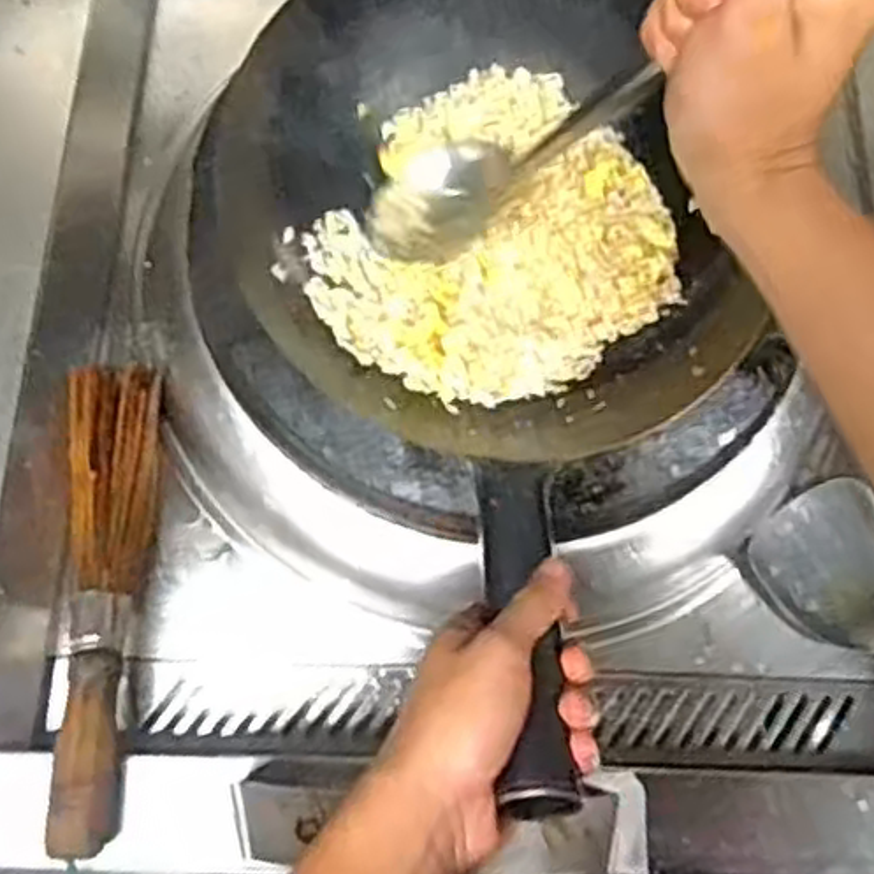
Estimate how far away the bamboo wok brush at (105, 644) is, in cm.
60.5
